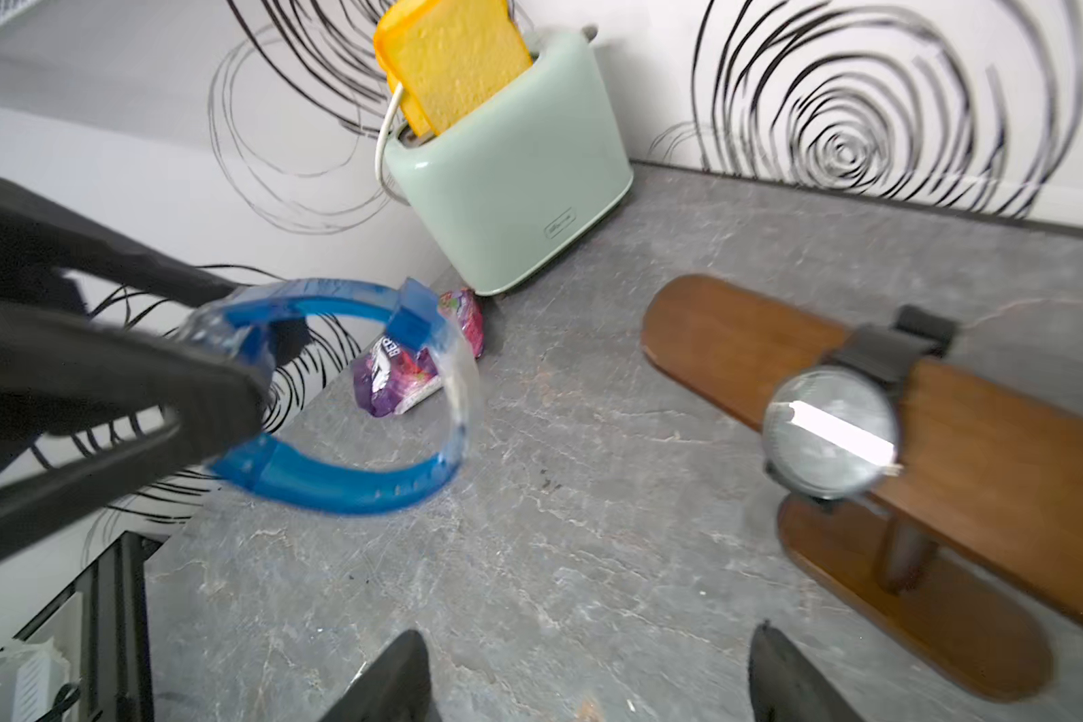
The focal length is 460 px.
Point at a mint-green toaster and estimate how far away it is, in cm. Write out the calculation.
Pixel: (519, 177)
Edges: (427, 228), (608, 98)
Size in the image = sqrt((608 - 427)^2 + (228 - 98)^2) = 223 px
Real size ≈ 21.9 cm
Depth = focal length * real size / size in the image = 460 * 21.9 / 223 = 45.2 cm
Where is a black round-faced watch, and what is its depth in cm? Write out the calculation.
Pixel: (832, 410)
Edges: (810, 496), (879, 326)
Size in the image = sqrt((879 - 810)^2 + (496 - 326)^2) = 183 px
Real size ≈ 5.7 cm
Depth = focal length * real size / size in the image = 460 * 5.7 / 183 = 14.3 cm
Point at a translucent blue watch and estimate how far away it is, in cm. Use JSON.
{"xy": [265, 467], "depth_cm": 12.9}
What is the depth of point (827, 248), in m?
0.39
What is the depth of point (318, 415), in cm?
53.3
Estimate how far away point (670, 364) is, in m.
0.20
